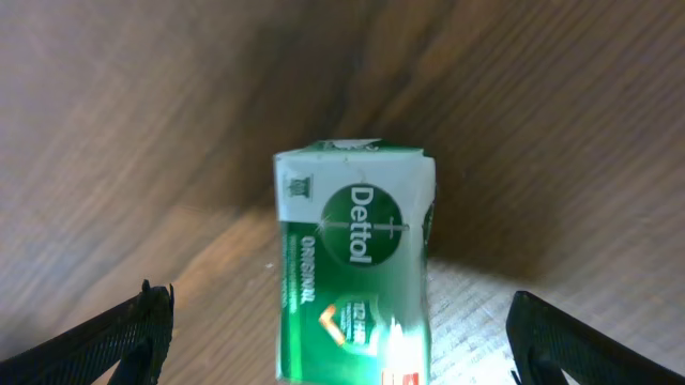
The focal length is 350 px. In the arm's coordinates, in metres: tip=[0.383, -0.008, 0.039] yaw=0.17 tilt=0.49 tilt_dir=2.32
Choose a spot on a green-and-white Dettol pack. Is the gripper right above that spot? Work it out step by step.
Green-and-white Dettol pack: at (355, 185)
Where the gripper would land: (357, 294)
Error right in the picture: about -0.001 m
Error up in the picture: about 0.037 m
Picture right, in the arm's axes = (cos(yaw), sin(yaw)) = (cos(0.17), sin(0.17)) = (0.986, 0.169)
Picture up, in the arm's axes = (-sin(yaw), cos(yaw)) = (-0.169, 0.986)
Move = error right * picture right + error up * picture up = -0.001 * (0.986, 0.169) + 0.037 * (-0.169, 0.986) = (-0.007, 0.036) m
New position = tip + move = (0.383, -0.008) + (-0.007, 0.036) = (0.376, 0.028) m
Length of the move = sqrt((-0.007)^2 + 0.036^2) = 0.037 m
Lined up (within 0.02 m)? 0.037 >= 0.02, so no
